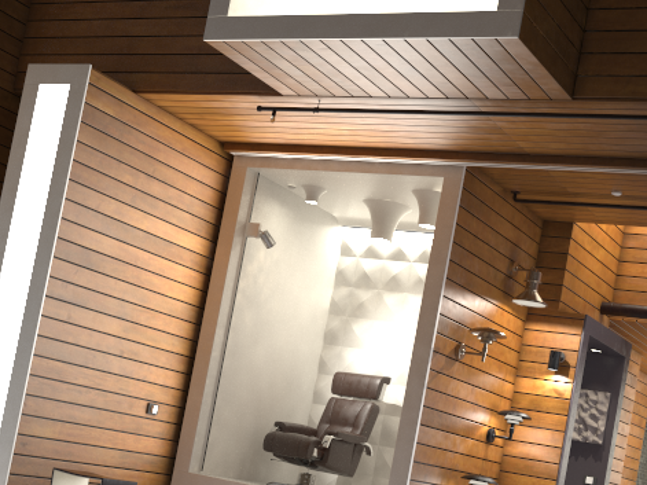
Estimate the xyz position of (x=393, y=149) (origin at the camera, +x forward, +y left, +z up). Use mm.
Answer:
(8983, -512, 672)

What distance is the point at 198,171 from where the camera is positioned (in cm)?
955

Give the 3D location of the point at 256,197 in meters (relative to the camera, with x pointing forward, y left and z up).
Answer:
(9.92, 0.54, 0.36)

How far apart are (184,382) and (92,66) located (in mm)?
2480

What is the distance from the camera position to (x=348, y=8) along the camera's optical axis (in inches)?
337

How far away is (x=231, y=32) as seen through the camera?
289 inches

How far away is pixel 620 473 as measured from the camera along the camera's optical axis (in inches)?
565

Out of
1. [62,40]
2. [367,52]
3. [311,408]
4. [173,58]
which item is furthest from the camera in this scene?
[311,408]

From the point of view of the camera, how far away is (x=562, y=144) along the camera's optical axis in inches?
318

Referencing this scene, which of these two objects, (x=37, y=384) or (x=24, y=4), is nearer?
(x=37, y=384)

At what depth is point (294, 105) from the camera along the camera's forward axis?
8.38 metres

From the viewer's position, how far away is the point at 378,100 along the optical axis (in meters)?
7.93

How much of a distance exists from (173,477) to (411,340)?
246cm

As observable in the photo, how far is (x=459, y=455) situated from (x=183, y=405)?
2.21 metres

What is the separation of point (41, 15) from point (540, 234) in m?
4.34

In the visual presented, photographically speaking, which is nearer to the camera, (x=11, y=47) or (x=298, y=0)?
(x=298, y=0)

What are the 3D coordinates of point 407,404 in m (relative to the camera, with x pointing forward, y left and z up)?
(8.60, -0.60, -1.15)

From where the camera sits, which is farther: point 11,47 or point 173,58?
point 11,47

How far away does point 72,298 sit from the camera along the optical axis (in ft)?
27.6

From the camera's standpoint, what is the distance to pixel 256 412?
10.1 m

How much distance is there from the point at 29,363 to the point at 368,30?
10.5ft

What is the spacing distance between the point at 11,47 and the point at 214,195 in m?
1.87

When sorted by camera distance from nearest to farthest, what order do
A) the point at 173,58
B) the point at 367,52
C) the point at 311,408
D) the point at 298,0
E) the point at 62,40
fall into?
the point at 367,52 → the point at 298,0 → the point at 173,58 → the point at 62,40 → the point at 311,408
